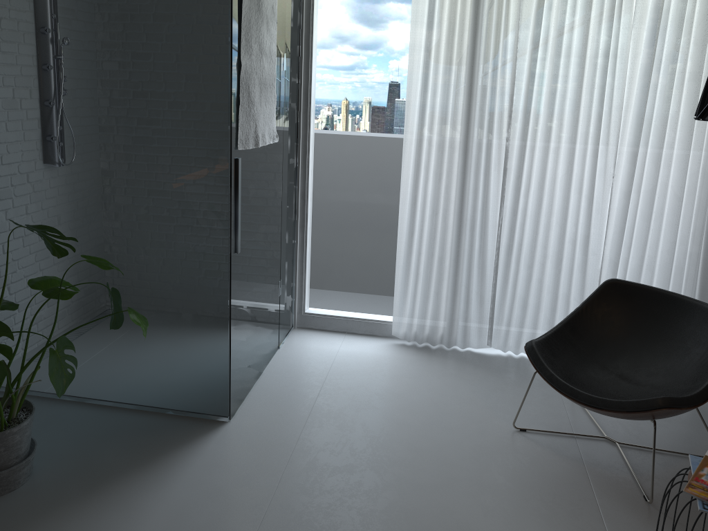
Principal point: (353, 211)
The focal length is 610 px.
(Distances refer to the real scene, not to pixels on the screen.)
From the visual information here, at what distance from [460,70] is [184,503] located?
260 cm

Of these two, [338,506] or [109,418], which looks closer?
[338,506]

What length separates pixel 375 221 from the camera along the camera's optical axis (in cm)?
394

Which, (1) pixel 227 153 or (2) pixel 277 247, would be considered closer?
(1) pixel 227 153

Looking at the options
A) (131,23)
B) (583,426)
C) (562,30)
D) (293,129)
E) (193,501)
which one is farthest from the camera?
(293,129)

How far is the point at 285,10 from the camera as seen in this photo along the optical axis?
11.0 feet

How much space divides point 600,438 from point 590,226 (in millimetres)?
1193

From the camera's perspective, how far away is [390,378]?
3.45 m

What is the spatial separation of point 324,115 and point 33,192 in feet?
5.65

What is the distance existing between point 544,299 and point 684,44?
5.39 feet

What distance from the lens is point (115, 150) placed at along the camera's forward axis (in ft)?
9.09

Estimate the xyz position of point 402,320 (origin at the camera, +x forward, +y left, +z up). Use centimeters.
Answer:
(389, -31, -70)

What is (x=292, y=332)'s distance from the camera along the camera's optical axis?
403 cm

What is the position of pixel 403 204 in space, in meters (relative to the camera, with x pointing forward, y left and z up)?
(3.76, -0.30, 0.04)

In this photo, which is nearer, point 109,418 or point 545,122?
point 109,418

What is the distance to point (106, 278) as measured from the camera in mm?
2908

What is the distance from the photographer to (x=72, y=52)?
2.71m

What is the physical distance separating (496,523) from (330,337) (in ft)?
5.98

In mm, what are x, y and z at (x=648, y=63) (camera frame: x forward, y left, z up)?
(3337, -1608, 807)

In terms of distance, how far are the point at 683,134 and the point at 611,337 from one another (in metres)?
1.24

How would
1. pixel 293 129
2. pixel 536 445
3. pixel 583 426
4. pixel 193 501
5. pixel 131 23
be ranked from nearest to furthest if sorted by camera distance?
pixel 193 501 → pixel 131 23 → pixel 536 445 → pixel 583 426 → pixel 293 129

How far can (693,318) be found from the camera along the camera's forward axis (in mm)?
2896

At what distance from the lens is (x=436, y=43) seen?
139 inches
